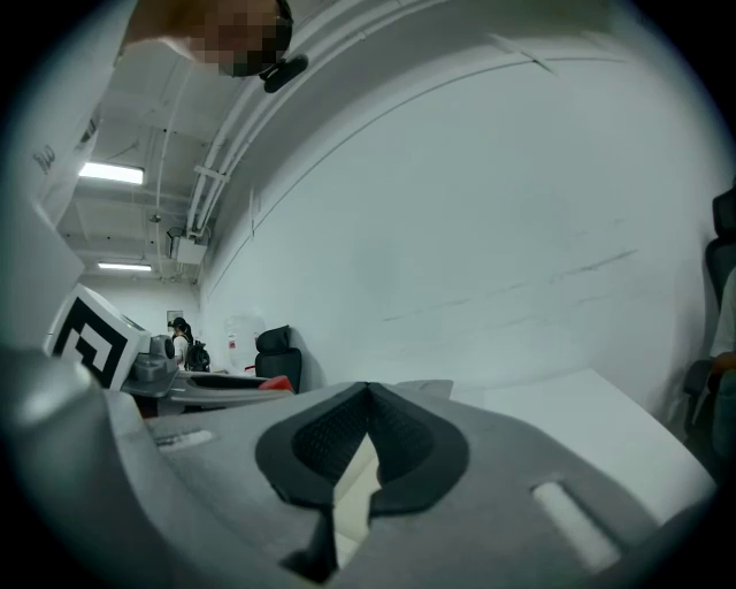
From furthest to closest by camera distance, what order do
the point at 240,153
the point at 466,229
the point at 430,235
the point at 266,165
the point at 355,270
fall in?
the point at 266,165, the point at 240,153, the point at 355,270, the point at 430,235, the point at 466,229

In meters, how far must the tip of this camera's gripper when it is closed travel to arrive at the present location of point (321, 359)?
0.90

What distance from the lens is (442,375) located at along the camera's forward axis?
0.57 m

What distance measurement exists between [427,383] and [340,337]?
0.47 m

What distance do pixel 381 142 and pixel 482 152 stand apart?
1.665 feet

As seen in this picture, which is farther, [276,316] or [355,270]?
[276,316]

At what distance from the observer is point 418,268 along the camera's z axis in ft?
2.09

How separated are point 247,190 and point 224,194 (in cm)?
110.9

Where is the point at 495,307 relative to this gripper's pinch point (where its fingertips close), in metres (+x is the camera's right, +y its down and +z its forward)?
(0.414, -0.011, 0.384)

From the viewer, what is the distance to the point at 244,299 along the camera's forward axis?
5.001 feet

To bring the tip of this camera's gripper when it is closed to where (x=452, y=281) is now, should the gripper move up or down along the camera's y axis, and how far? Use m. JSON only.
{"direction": "up", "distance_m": 0.101}

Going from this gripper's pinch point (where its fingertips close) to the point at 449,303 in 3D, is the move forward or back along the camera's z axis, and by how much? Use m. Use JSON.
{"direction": "forward", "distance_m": 0.468}

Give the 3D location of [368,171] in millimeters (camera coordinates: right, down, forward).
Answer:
(-4, -617, 764)

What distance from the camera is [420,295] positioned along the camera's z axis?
631 millimetres

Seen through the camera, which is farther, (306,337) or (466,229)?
(306,337)

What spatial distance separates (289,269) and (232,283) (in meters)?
1.28

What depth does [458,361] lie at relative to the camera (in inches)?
21.56

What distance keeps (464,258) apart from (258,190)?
2048mm

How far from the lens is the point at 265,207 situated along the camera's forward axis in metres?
1.35

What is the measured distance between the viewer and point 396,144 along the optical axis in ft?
2.24

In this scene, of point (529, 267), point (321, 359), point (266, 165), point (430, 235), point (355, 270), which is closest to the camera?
point (529, 267)

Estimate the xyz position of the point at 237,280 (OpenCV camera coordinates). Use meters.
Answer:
(-1.471, -0.165, 1.661)

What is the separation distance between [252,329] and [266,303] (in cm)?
25.1

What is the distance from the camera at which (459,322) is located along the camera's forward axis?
1.812 ft

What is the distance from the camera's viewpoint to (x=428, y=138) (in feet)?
1.96

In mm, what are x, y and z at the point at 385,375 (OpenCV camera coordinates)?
(70, 345, 699)

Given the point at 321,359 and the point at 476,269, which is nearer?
the point at 476,269
